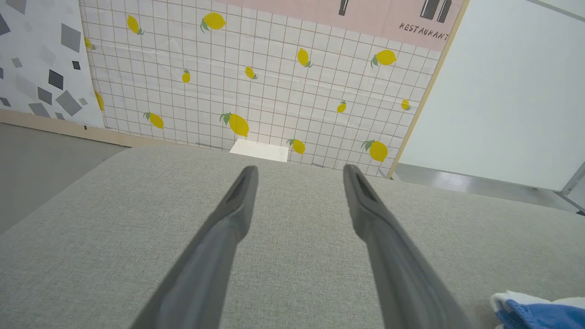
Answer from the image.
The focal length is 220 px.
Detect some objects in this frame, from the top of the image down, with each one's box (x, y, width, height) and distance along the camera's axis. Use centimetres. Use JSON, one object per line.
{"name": "white board", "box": [399, 0, 186, 191], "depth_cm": 98.5}
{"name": "white board", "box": [230, 138, 59, 24], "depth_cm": 89.8}

